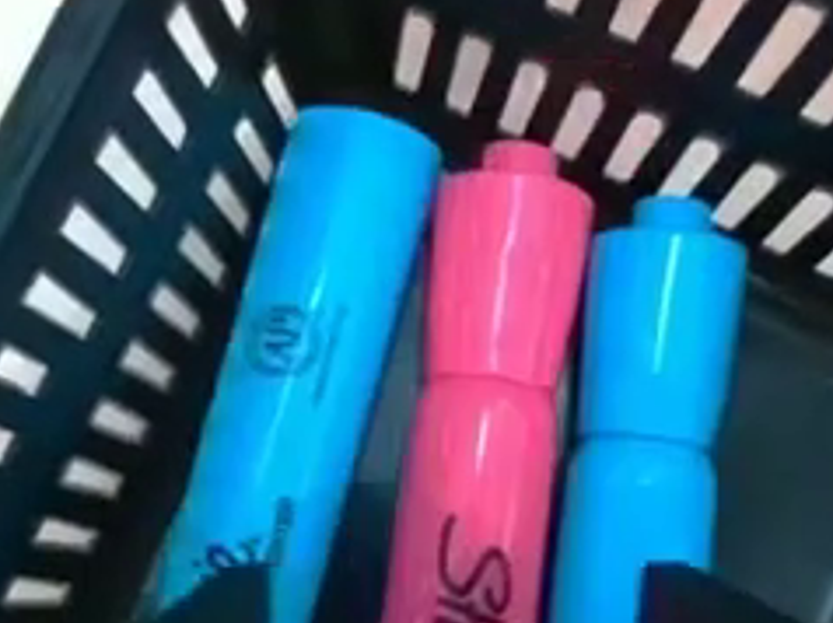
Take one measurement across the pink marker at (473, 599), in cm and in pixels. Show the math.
Physical span ≈ 1.6 cm
Opposite edges: (386, 588), (539, 608)
Span in the image = √((539 − 386)² + (608 − 588)²) = 154 px
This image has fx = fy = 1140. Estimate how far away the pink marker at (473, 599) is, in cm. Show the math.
Distance = focal length × physical span ÷ span in the image = 1140 × 1.6 ÷ 154 = 11.8 cm
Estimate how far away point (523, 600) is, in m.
0.11
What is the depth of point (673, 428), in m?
0.11
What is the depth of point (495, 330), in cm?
11.6
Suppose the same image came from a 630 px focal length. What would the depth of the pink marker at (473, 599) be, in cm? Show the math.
Distance = focal length × physical span ÷ span in the image = 630 × 1.6 ÷ 154 = 6.5 cm
